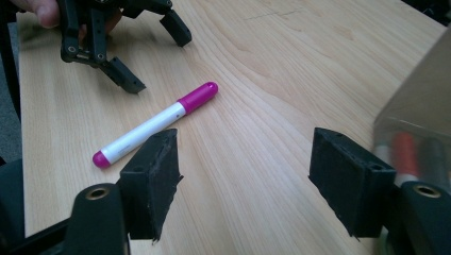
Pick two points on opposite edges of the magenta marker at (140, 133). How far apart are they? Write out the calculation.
True size ~ 13.3 cm
Endpoints: (95, 164), (216, 84)
Apparent size = sqrt((216 - 95)**2 + (164 - 84)**2) = 145 px
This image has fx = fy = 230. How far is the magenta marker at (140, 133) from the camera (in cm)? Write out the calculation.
Distance = focal length * true size / apparent size = 230 * 13.3 / 145 = 21.1 cm
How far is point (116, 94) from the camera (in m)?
0.243
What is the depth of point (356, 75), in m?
0.291
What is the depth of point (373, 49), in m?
0.327
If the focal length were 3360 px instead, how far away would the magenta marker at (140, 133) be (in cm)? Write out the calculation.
Distance = focal length * true size / apparent size = 3360 * 13.3 / 145 = 308.2 cm
